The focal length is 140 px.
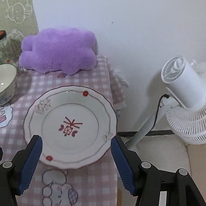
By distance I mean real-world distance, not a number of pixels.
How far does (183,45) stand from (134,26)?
0.220 metres

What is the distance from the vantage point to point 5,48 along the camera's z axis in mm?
279

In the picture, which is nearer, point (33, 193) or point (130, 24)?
point (33, 193)

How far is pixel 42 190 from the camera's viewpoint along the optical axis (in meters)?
0.183

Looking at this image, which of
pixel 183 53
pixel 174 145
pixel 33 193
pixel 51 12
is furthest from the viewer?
pixel 174 145

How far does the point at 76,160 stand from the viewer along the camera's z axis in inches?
8.05

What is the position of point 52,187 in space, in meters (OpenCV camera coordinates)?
(-0.081, 0.148, 0.190)

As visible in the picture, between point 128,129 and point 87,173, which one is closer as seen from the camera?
point 87,173

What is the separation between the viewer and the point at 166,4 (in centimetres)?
29.9

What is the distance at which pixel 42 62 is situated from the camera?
0.322m

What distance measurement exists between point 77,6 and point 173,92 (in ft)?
1.180

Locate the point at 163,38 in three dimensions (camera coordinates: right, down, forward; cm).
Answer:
(22.2, -21.8, 39.7)

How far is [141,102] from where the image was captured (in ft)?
2.217

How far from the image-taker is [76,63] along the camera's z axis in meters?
0.334

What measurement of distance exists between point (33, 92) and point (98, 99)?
17.0 centimetres

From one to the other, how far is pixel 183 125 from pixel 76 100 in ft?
1.112

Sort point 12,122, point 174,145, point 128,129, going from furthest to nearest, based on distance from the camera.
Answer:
1. point 174,145
2. point 128,129
3. point 12,122

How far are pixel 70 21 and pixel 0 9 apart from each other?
237mm

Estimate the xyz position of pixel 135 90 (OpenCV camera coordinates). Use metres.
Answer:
(0.149, -0.055, 0.602)

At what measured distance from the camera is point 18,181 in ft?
0.182

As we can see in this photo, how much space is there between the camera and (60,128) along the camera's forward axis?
0.260 meters

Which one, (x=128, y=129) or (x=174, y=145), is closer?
(x=128, y=129)

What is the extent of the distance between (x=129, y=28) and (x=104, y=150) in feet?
1.162
